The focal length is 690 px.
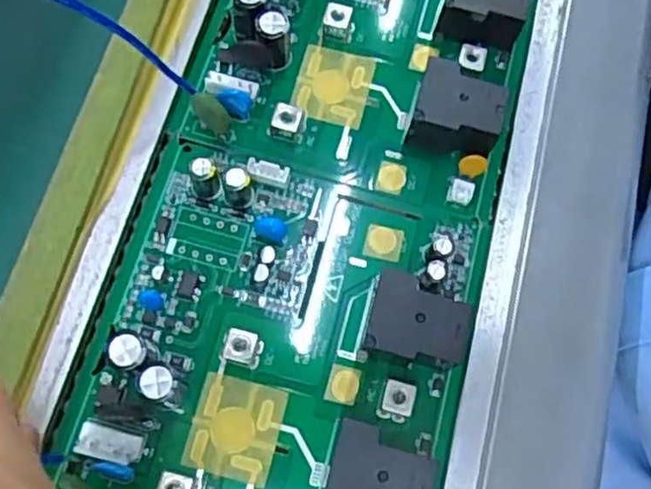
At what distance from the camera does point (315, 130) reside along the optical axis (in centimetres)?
25.9

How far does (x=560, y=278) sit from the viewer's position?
0.239 meters

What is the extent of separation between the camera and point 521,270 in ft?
0.781

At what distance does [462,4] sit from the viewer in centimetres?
25.7

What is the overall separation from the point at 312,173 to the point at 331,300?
48 mm

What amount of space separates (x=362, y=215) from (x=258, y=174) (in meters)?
0.040

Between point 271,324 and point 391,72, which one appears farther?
point 391,72

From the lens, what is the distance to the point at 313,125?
0.259m

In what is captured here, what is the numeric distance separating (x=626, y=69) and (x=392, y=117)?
0.297 feet

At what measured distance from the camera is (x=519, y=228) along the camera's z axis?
24.5 cm

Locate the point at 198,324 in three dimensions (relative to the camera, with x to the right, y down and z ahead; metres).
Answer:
(-0.043, 0.027, 0.235)

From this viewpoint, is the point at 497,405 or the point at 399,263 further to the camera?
the point at 399,263

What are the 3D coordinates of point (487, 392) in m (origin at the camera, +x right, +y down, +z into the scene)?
(0.053, 0.048, 0.226)

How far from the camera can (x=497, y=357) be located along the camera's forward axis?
0.229 metres

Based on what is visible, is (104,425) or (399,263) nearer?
(104,425)

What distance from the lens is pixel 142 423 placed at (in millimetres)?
223

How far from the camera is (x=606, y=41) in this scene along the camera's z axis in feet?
0.877

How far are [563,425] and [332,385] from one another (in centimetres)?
7.4

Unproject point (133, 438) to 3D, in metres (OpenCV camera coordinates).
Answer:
(-0.061, 0.061, 0.218)

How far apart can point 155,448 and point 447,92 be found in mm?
157

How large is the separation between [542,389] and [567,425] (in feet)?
0.043
